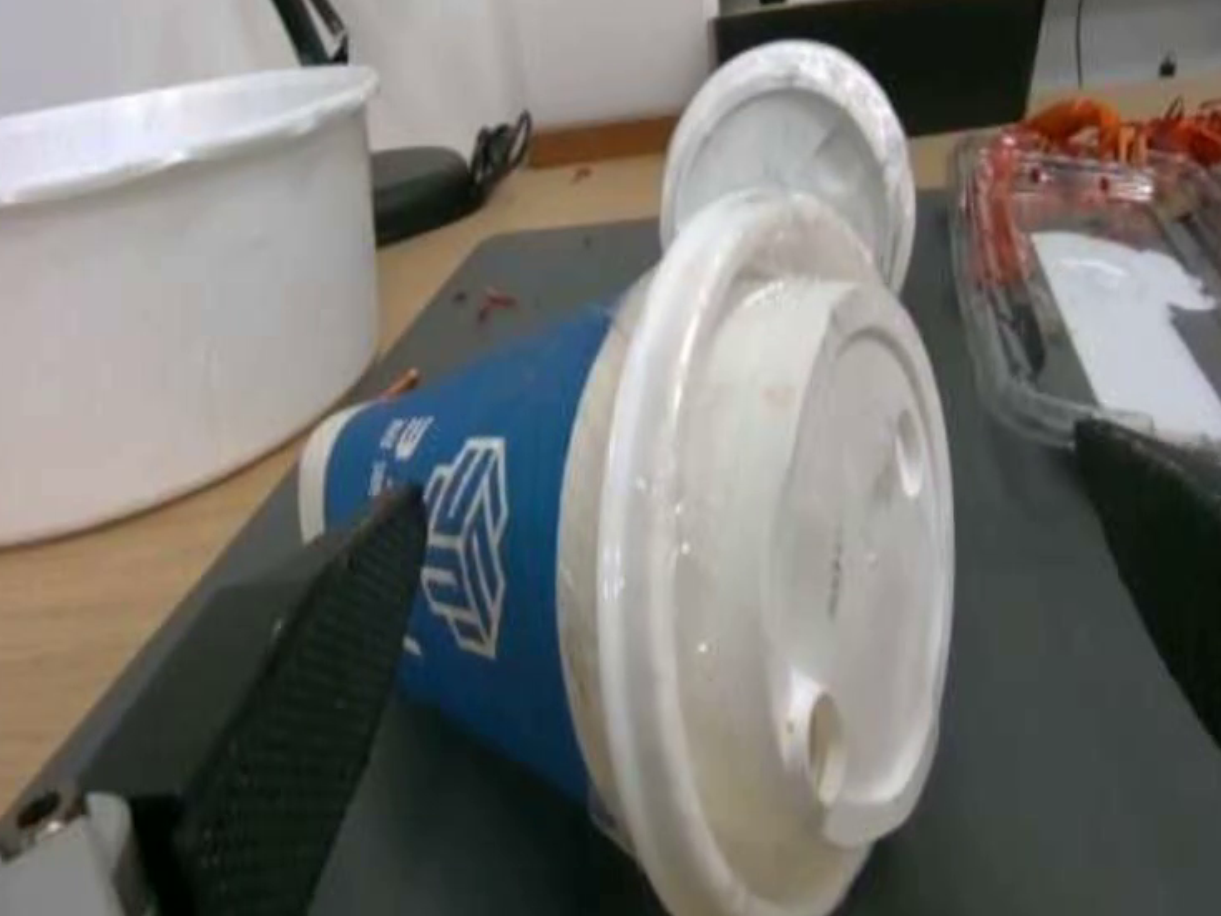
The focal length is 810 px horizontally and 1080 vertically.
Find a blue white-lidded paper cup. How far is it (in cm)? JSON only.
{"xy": [681, 604], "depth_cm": 10.3}
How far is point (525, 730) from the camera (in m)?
0.127
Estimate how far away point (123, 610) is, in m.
0.241
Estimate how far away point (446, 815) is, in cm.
16.8
